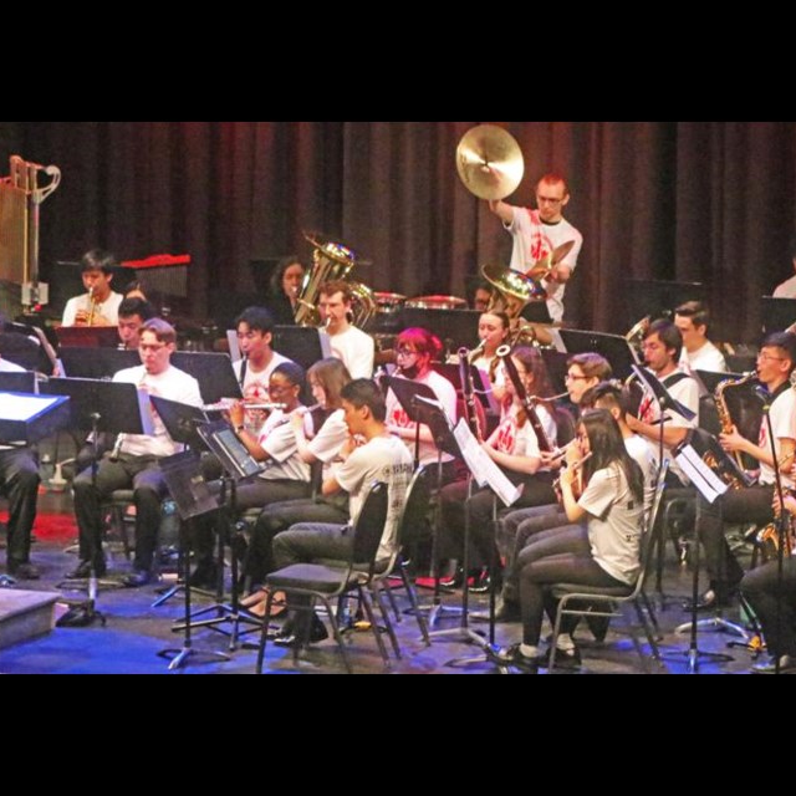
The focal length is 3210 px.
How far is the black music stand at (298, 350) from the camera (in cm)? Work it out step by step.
Edge pixels: (273, 347), (328, 347)
Real span ≈ 32.4 cm
Span in pixels = 328 - 273 = 55 px
Depth = focal length × real span / span in pixels = 3210 × 32.4 / 55 = 1891.0 cm
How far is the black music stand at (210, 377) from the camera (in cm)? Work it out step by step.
Edge pixels: (172, 362), (232, 363)
Real span ≈ 33.0 cm
Span in pixels = √((232 - 172)² + (363 - 362)²) = 60 px
Depth = focal length × real span / span in pixels = 3210 × 33.0 / 60 = 1765.5 cm
